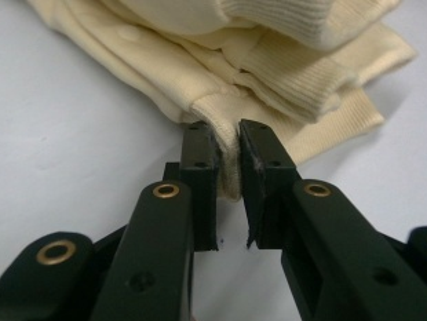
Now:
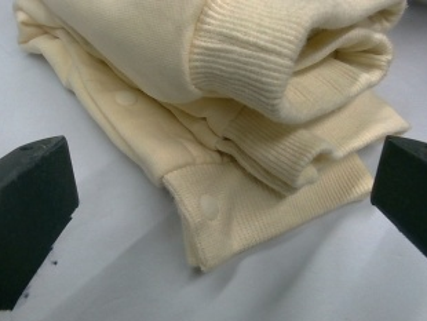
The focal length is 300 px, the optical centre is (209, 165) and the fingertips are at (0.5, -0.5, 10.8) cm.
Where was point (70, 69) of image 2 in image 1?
[56, 4]
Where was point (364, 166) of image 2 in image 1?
[369, 100]
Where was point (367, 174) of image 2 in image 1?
[373, 107]
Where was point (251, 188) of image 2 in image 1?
[270, 120]
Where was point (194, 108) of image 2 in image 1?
[209, 39]
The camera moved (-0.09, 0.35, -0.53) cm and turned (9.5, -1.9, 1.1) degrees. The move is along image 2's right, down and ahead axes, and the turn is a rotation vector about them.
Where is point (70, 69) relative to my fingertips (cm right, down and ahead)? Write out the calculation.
In image 1: (56, 4)
Lens distortion: small
Without the rotation = (56, 4) rotated by (-9.5, 1.9, -1.1) degrees = (76, 68)
Parallax in x = 76 − 70 = 6 px, too small to triangulate
Depth ≈ 14.8 cm
Right of the camera = (x − centre x) × depth ÷ focal length = (70 − 209) × 14.8 ÷ 300 = -6.9 cm
Down from the camera = (y − centre y) × depth ÷ focal length = (69 − 165) × 14.8 ÷ 300 = -4.7 cm
From the fingertips = (right, down, depth) − fingertips = (-6.9, -4.7, 14.8) − (0.5, -0.5, 10.8) = (-7.4, -4.2, 4.0) cm
Would closing now pinch that exact spot? no
